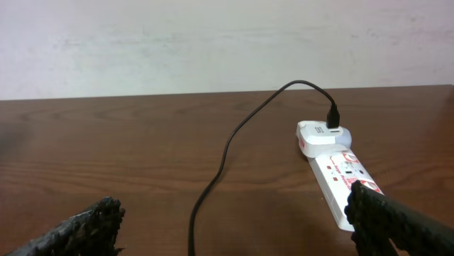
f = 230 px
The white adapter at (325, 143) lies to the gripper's right.
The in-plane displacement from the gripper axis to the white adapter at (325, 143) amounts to 140 millimeters to the right and 84 millimeters down.
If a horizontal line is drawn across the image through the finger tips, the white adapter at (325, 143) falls above it.
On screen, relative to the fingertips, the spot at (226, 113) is higher.
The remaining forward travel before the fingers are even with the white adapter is 214 millimeters.
